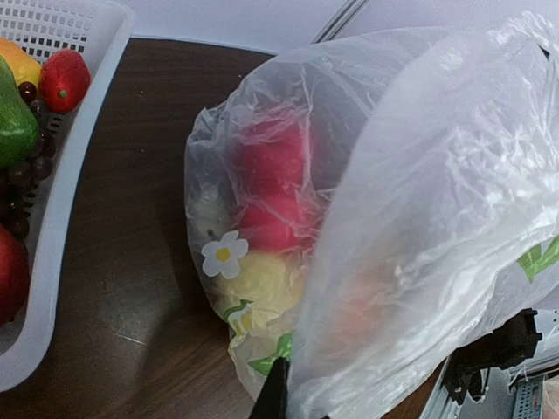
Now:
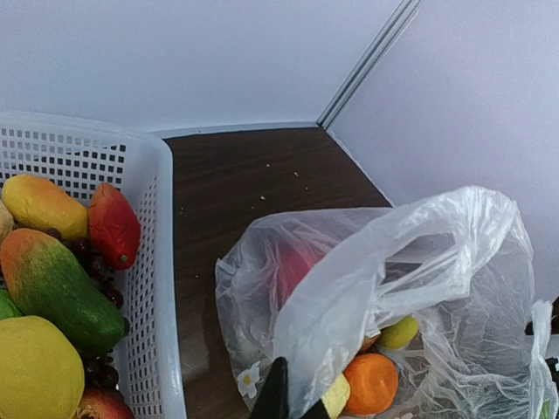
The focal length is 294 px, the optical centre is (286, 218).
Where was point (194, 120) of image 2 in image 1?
[172, 27]
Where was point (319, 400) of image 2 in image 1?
on the gripper
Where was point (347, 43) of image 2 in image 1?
out of view
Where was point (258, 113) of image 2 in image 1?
[238, 32]
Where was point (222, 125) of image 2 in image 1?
[200, 38]
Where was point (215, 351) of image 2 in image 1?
[146, 226]
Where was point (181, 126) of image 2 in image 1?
[157, 31]
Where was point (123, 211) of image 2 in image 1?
[76, 58]
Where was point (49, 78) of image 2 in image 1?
out of view
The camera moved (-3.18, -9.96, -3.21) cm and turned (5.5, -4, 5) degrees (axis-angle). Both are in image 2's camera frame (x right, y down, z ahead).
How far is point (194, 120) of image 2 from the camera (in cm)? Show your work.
Same point in image 1: (172, 27)
Lens distortion: too large to triangulate
Depth ≈ 49.1 cm
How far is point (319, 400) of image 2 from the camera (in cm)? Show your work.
Same point in image 1: it moves with the camera, so can't triangulate
Depth ≈ 6.6 cm
